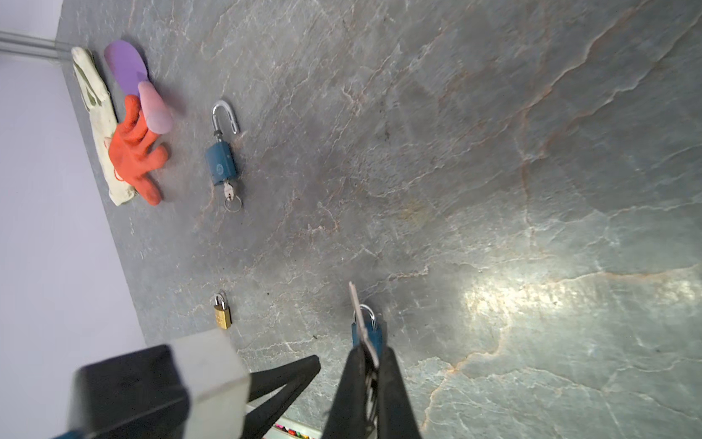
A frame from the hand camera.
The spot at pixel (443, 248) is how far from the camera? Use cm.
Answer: 17.9 centimetres
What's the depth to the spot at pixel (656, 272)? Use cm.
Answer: 11.8 centimetres
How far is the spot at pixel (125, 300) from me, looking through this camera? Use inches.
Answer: 27.3 inches
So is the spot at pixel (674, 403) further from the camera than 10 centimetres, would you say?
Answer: yes
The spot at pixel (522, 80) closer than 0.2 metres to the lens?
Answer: yes
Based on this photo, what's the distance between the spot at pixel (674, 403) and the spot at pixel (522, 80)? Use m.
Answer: 0.158 metres
